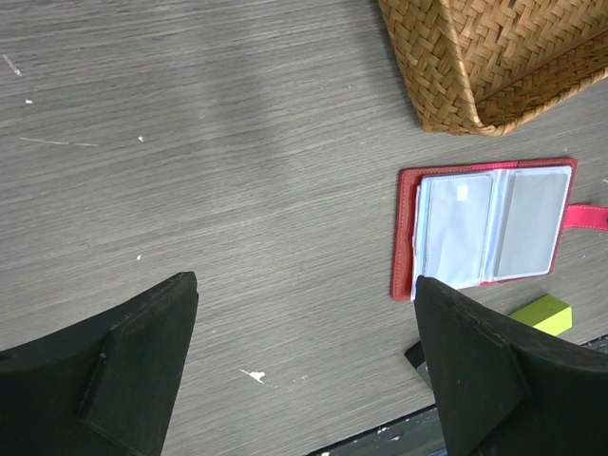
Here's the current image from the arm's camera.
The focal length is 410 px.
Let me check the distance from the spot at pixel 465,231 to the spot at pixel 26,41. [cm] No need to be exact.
30 cm.

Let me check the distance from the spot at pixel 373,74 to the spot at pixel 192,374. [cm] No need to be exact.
24 cm.

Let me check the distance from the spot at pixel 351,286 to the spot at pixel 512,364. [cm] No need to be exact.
23 cm.

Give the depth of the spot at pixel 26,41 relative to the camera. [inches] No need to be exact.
8 in.

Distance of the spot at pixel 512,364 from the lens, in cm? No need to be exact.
8 cm.

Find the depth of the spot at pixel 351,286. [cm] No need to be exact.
31 cm.

